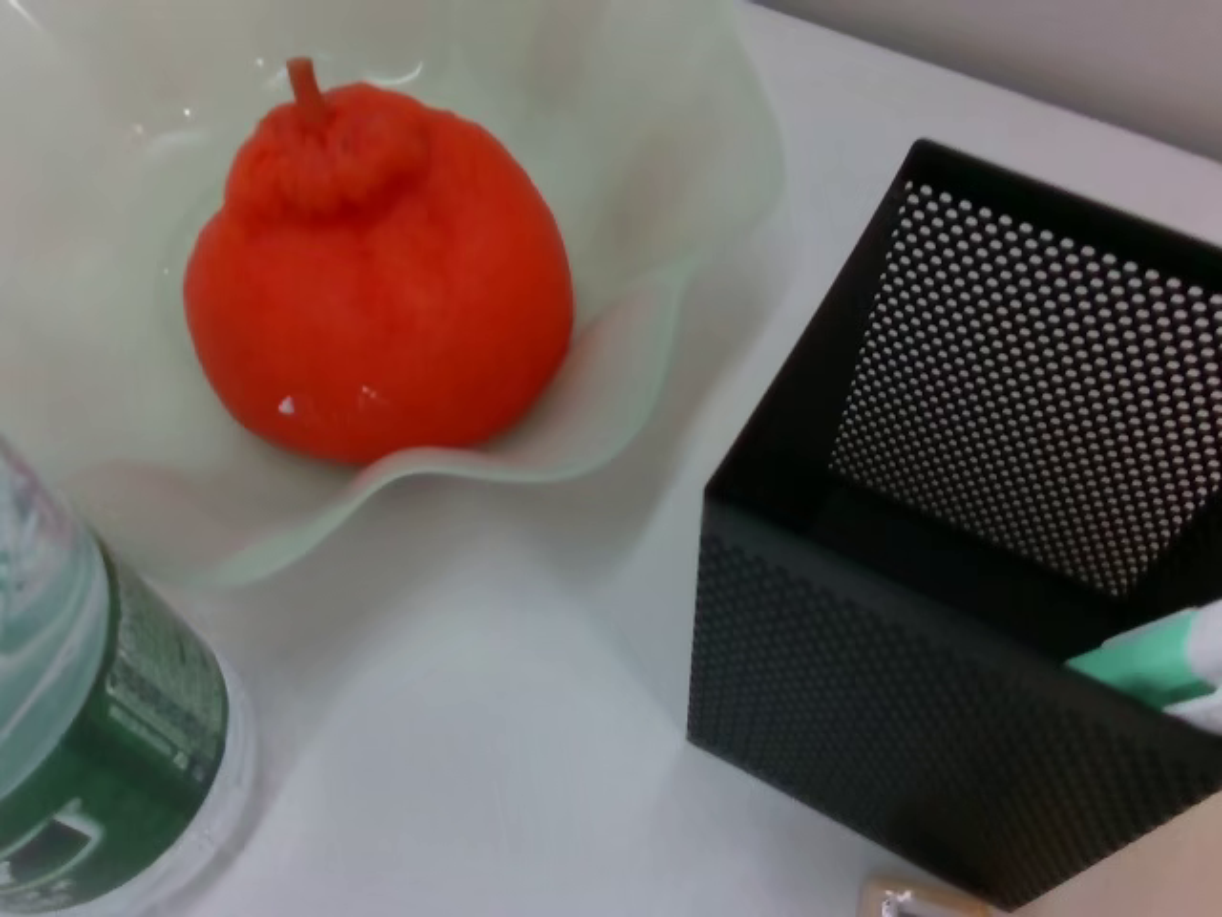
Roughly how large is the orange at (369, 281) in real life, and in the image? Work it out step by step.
Actual size ≈ 8.0 cm
Edges: (215, 215), (561, 364)
Size in the image = √((561 - 215)² + (364 - 215)²) = 377 px
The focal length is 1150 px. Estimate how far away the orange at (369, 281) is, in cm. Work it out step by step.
Depth = focal length · actual size / size in the image = 1150 · 8.0 / 377 = 24.4 cm
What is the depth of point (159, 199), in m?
0.313
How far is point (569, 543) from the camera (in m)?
0.266
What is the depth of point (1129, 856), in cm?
22.9
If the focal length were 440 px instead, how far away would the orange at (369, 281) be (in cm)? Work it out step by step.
Depth = focal length · actual size / size in the image = 440 · 8.0 / 377 = 9.3 cm
